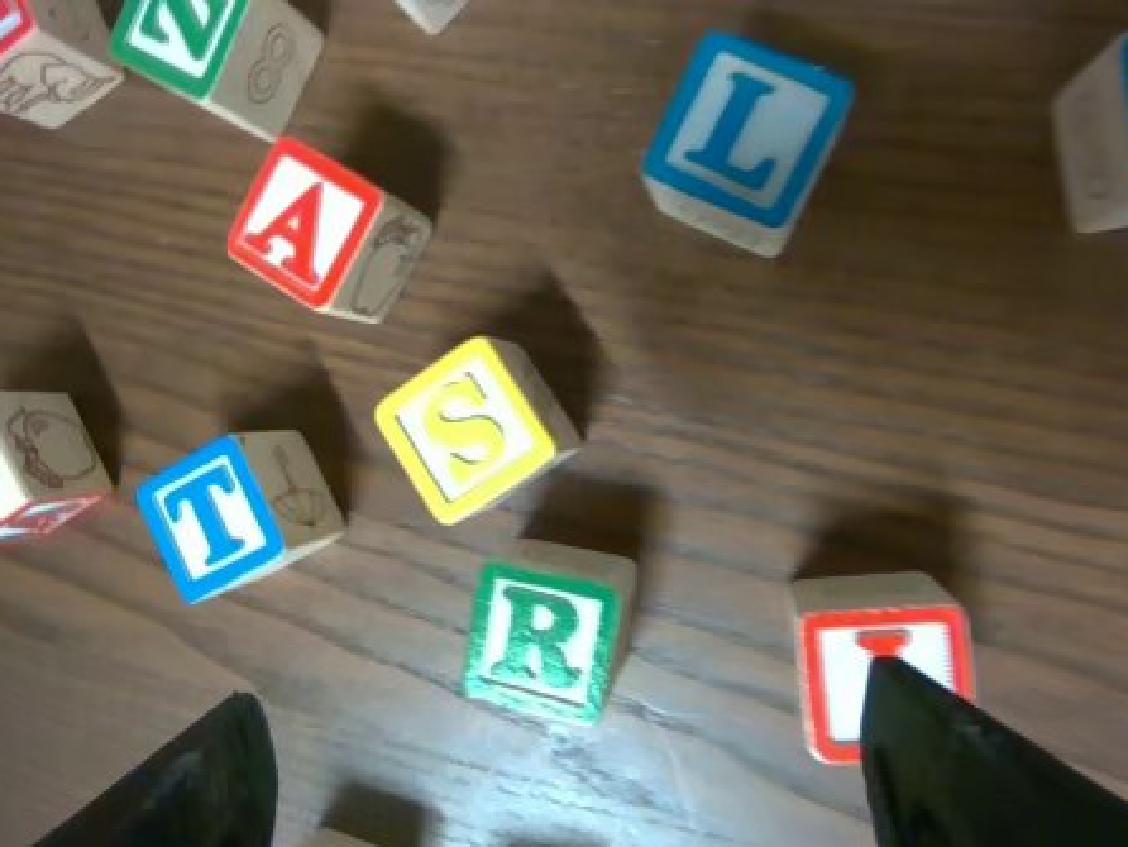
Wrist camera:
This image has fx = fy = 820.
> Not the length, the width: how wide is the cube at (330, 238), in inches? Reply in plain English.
Approximately 1.5 inches.
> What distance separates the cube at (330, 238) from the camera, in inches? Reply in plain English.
Looks like 6.9 inches.
